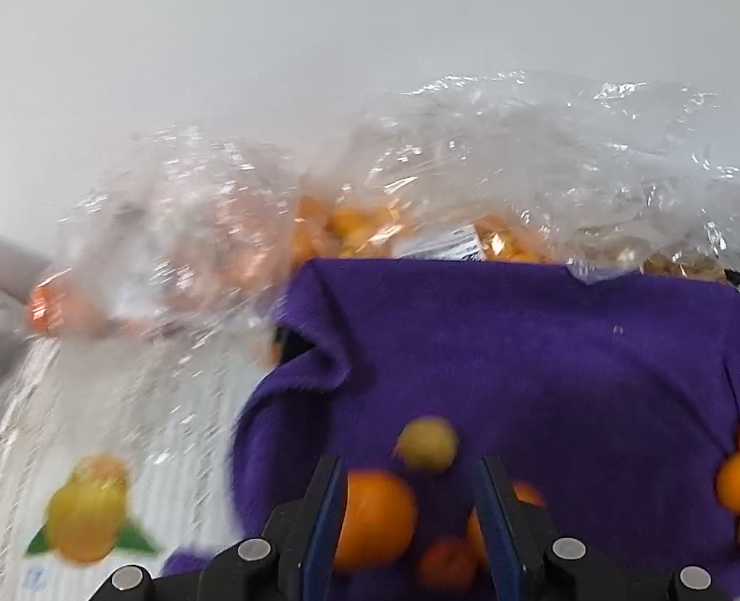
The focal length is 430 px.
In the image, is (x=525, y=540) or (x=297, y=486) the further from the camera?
(x=297, y=486)

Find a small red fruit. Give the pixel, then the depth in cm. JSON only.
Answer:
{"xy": [446, 563], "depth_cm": 13.5}

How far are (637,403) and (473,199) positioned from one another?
0.557 feet

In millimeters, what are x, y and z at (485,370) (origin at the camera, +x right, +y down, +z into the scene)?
(64, 38, 232)

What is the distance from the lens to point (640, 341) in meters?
0.245

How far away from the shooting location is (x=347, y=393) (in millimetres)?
222

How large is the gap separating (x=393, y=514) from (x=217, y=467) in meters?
0.097

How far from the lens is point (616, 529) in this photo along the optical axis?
0.153 m

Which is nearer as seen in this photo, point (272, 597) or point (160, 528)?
point (272, 597)

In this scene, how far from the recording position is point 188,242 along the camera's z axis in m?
0.244

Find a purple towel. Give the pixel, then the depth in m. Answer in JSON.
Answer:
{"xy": [530, 349], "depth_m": 0.245}

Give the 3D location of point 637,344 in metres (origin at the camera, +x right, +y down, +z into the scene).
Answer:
(0.175, 0.025, 0.243)

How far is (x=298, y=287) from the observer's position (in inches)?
9.49

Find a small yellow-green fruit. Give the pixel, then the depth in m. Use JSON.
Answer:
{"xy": [428, 443], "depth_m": 0.177}

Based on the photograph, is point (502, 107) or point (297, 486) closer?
point (297, 486)

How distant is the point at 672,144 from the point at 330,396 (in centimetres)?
30.1

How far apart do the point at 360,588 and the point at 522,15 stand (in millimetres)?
368

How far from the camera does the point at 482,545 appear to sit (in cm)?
13.7

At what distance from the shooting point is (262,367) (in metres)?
0.242

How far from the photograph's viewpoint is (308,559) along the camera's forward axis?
7.1 cm
